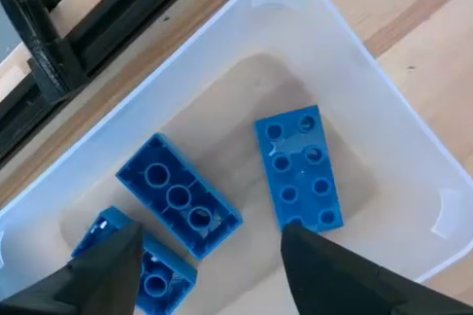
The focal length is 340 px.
Should you shift left or right to be lined up with the small blue plastic brick at column 163, row 180?
left
Is the tool tip left of the blue block at column 168, row 277? Yes or no?
no
How far off is the small blue plastic brick at column 163, row 180 from whoever took this picture (centimetres)?
17 cm
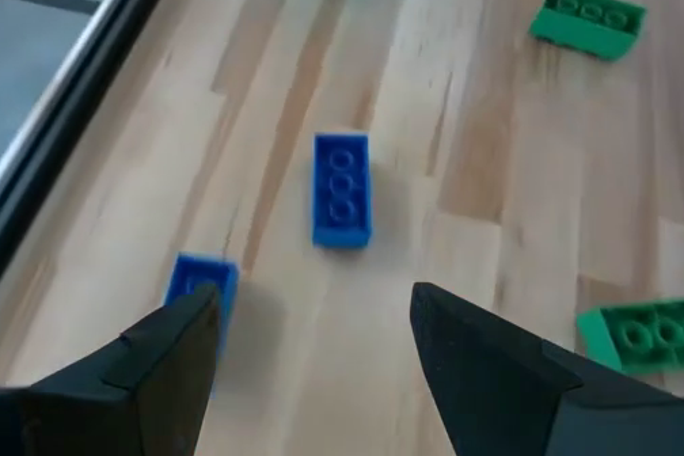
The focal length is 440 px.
Should you shift left or right to be lined up with the small blue plastic brick at column 342, row 178?
right
Is the tool tip left of the green block at column 589, row 22? Yes or no?
yes
How far off is the small blue plastic brick at column 342, row 178 from whoever took this picture (centimetres)?
25 cm
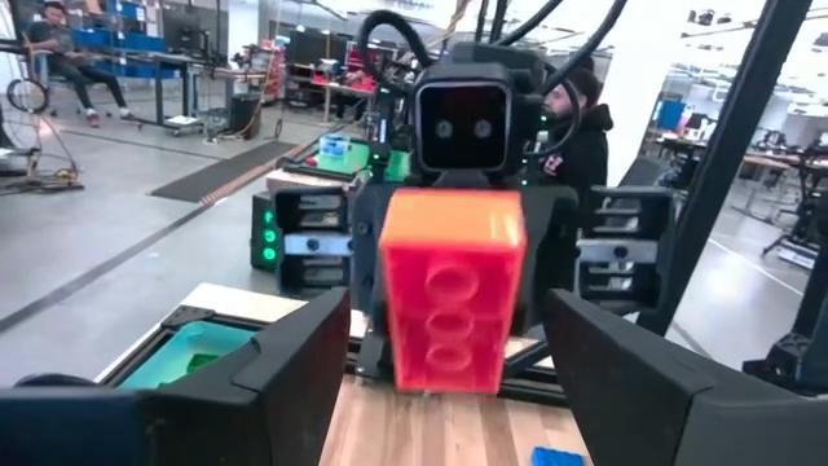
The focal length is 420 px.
How far off is the orange block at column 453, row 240 from whoever took this picture (centimetres)?
10 cm
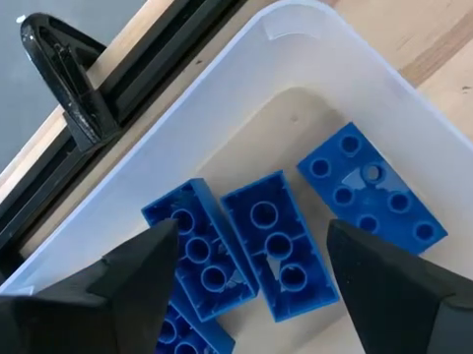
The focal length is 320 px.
How far off is the blue block at column 265, row 217 from whoever took this picture (centimetres)?
15 cm
